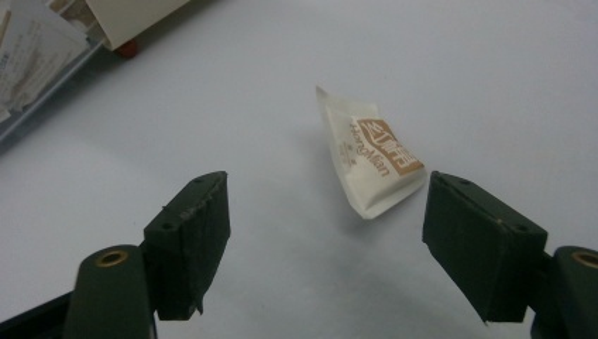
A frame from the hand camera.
1. Compute the depth difference, the surface at column 409, row 98 minus the surface at column 435, row 300. Answer in centimeters.
About 6.5cm.
2. Is the surface at column 275, row 260 or is the surface at column 505, row 259 the farther one from the camera?
The surface at column 275, row 260.
3. What's the depth of the surface at column 114, row 98 in this frame (centimeters)?
About 20.0cm.
4. How far is the surface at column 382, row 235 from me, looking through this camera (centimeters)?
About 13.8cm.
